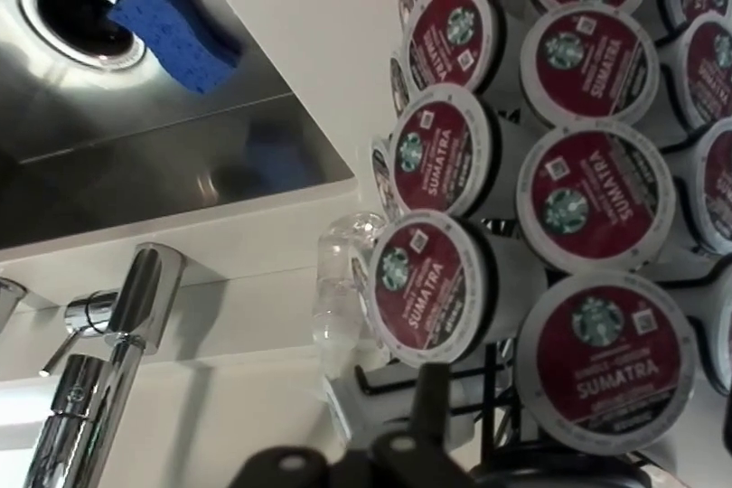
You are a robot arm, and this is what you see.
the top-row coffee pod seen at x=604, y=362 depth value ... 17.5 centimeters
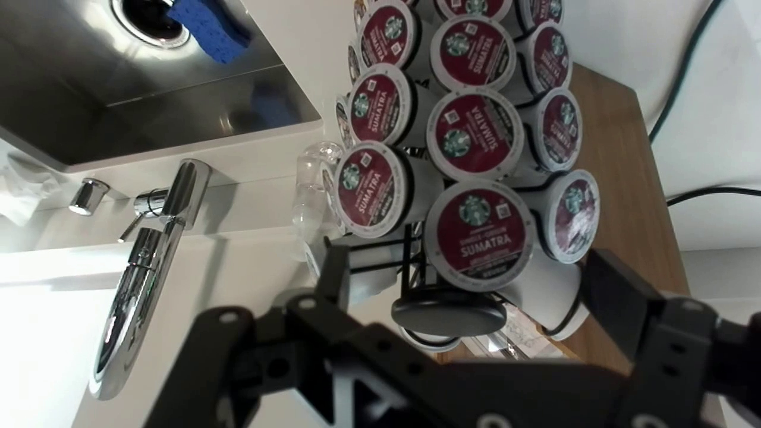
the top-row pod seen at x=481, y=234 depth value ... 19.0 centimeters
